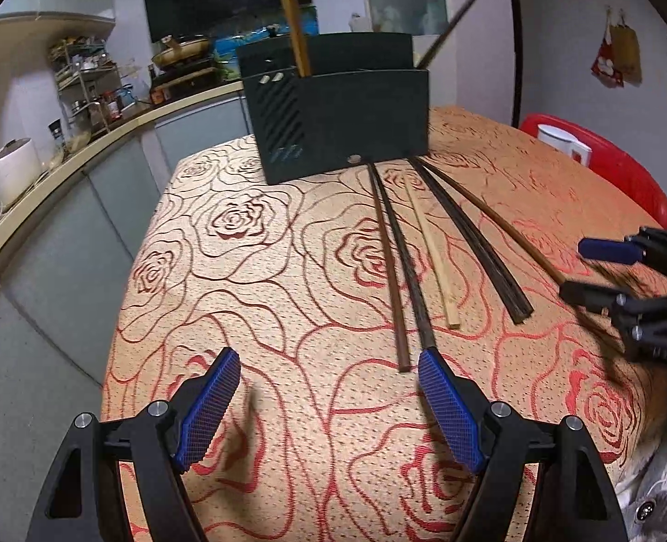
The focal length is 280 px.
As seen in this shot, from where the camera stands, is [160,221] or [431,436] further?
[160,221]

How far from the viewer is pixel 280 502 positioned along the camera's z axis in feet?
0.293

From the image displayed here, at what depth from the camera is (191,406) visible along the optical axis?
72 millimetres

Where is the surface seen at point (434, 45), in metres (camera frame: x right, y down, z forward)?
(0.118, -0.262, 0.237)

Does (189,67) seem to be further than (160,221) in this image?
Yes

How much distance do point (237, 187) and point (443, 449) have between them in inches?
12.72

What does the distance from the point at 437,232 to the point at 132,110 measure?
1478 millimetres

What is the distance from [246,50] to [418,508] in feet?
1.148

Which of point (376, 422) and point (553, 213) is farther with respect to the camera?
point (553, 213)

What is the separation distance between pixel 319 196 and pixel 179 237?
0.146 metres

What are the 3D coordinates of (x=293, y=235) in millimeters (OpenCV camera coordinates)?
(-32, -28, 227)

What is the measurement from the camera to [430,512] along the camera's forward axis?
3.12 inches

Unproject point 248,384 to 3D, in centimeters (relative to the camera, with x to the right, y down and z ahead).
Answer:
(-4.4, 5.8, 13.5)

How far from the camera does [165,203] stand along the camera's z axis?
32.5cm

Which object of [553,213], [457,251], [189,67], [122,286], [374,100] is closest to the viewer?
[457,251]

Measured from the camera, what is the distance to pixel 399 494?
8.8 cm

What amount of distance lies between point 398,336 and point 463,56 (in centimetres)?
107.5

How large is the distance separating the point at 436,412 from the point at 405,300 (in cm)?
8.3

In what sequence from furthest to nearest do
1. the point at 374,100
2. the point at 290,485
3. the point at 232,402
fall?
the point at 374,100
the point at 232,402
the point at 290,485

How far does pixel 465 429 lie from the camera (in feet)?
0.220

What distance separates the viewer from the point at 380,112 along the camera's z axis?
0.919 ft

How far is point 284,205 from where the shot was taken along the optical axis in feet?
0.869

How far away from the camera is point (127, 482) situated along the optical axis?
87 mm
